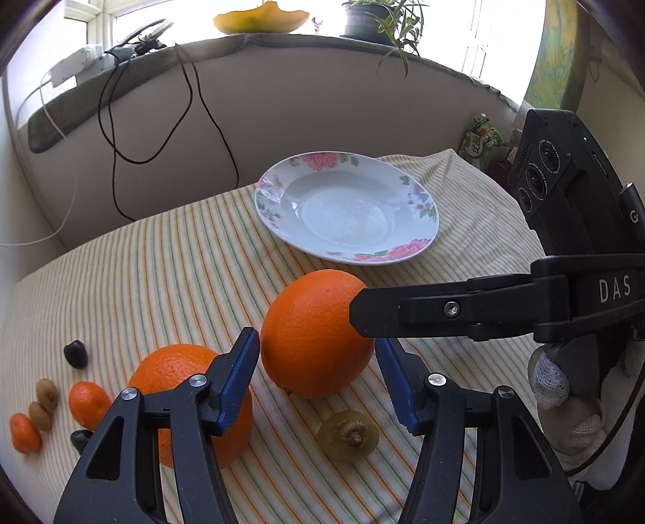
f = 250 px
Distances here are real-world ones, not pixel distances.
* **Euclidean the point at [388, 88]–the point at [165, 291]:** 57.8 cm
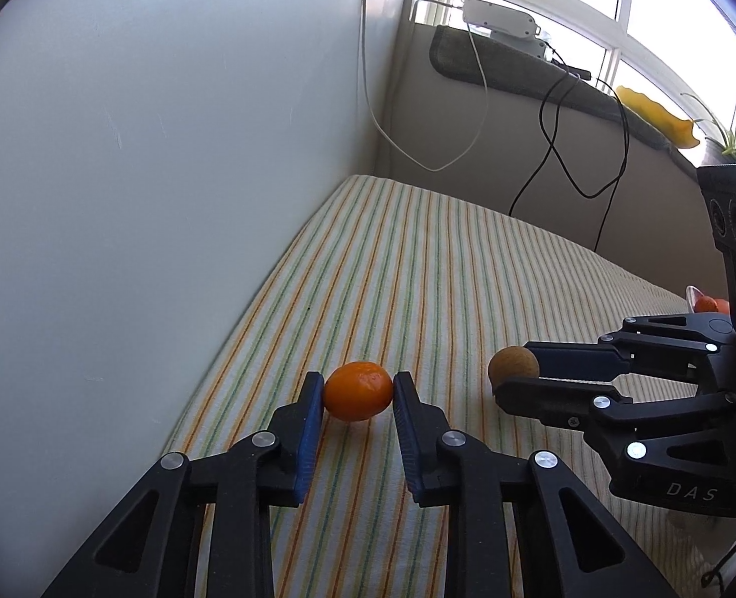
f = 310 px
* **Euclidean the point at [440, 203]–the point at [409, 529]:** 25.5 cm
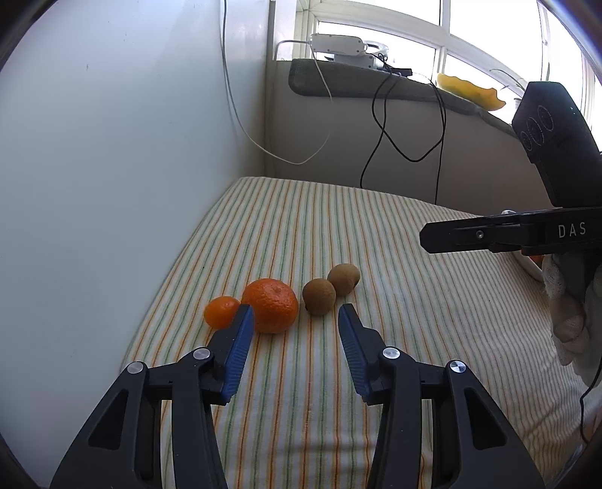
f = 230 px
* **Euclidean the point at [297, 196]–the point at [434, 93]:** 38.7 cm
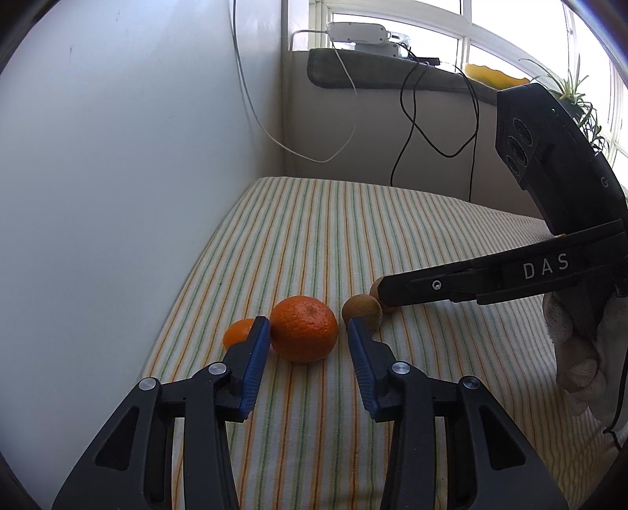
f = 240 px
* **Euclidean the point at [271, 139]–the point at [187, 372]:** 35.4 cm
